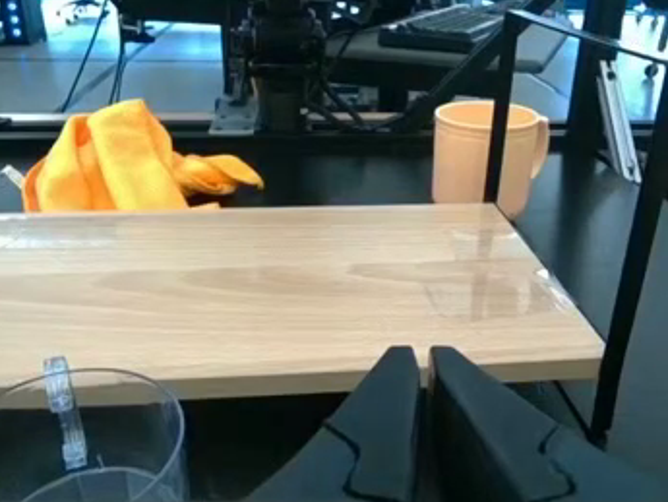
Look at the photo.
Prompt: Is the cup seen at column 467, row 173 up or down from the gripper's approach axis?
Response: Down.

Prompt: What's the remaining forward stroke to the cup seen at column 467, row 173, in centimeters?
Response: About 41.4 cm.

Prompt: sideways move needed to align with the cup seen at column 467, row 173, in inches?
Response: Right by 2.8 in.

